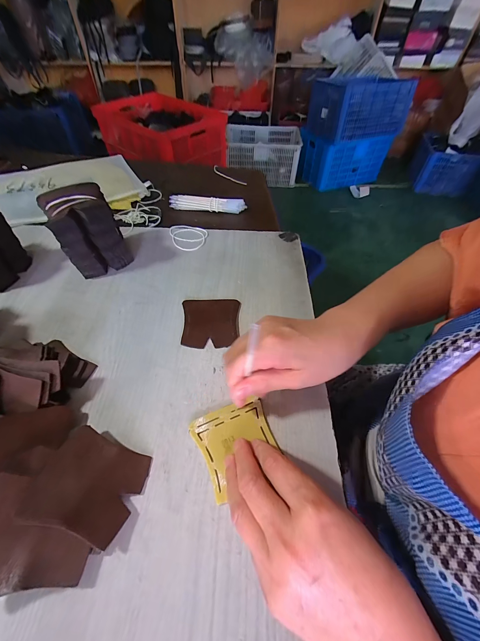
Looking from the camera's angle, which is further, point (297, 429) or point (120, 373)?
point (120, 373)

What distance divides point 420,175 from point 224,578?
2.81 metres

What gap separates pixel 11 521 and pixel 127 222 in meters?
0.45

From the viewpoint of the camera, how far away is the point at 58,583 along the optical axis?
0.19m

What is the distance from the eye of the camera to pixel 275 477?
0.651 feet

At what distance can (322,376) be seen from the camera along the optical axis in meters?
0.24

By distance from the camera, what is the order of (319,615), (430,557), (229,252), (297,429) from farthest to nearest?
(229,252), (297,429), (430,557), (319,615)

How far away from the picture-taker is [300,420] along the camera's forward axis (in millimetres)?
274

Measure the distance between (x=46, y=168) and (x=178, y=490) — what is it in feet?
2.34

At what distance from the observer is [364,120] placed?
6.523 ft

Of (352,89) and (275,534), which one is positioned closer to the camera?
(275,534)

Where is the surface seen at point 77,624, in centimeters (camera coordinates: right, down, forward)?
(-11.3, 21.0, 18.6)

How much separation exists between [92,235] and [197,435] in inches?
11.70

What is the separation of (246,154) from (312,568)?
251.3cm

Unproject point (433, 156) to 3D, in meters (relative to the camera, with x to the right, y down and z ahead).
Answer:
(1.531, -1.291, 2.120)

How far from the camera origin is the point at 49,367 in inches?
10.34

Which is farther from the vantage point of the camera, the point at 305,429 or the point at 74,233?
the point at 74,233

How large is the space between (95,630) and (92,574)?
3.1cm

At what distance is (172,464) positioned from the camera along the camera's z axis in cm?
24.7

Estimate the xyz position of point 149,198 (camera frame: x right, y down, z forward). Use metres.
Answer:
(-0.192, -0.257, 0.567)

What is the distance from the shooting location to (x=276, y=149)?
6.999 feet

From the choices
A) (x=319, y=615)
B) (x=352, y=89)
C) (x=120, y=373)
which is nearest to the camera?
(x=319, y=615)

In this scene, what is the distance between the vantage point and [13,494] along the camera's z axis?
0.20m
